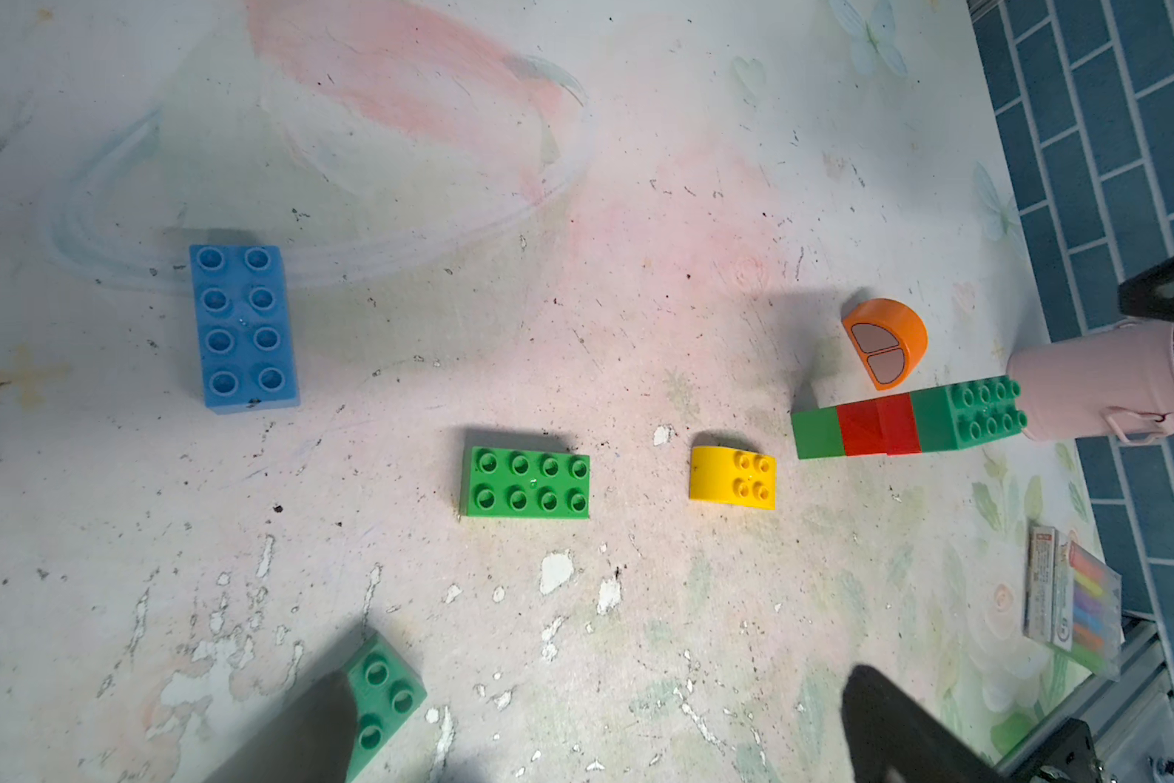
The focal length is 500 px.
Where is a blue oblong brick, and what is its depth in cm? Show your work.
Position in the image: (245, 326)
Opposite edges: (234, 244), (253, 408)
Size in the image = √((253 − 234)² + (408 − 244)²) = 165 px
True size ≈ 6.5 cm
Distance = focal length × true size / size in the image = 500 × 6.5 / 165 = 19.7 cm
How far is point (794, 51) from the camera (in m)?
0.428
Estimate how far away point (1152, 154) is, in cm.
53.6
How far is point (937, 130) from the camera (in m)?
0.516
